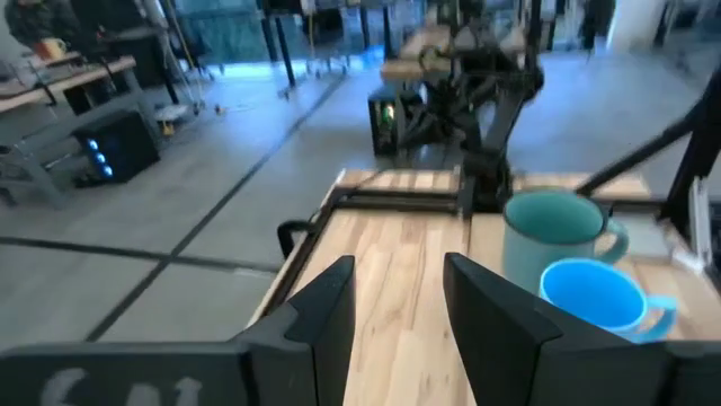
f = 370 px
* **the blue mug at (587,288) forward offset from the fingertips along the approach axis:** 0.223 m.
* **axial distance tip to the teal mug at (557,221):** 0.340 m.
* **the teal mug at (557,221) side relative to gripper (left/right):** Right.
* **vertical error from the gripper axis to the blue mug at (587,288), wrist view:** Down by 0.149 m.
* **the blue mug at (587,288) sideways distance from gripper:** Right by 0.217 m.
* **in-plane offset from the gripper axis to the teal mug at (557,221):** Right by 0.239 m, then down by 0.123 m.
